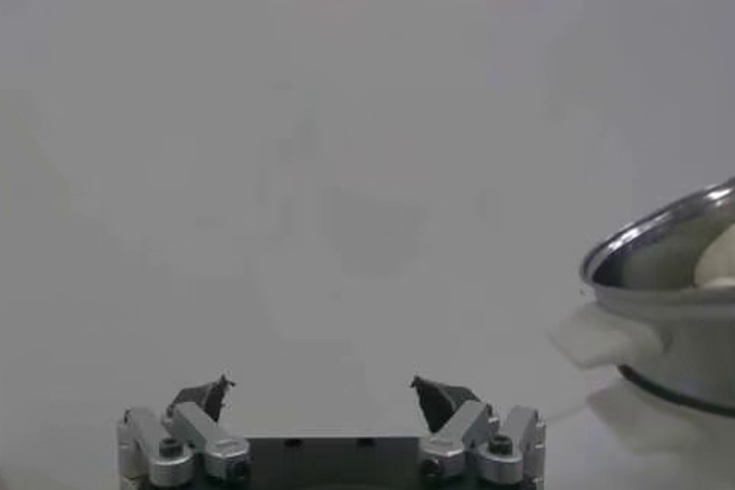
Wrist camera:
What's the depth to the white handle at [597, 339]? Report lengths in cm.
32 cm.

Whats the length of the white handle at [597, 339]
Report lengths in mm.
64 mm.

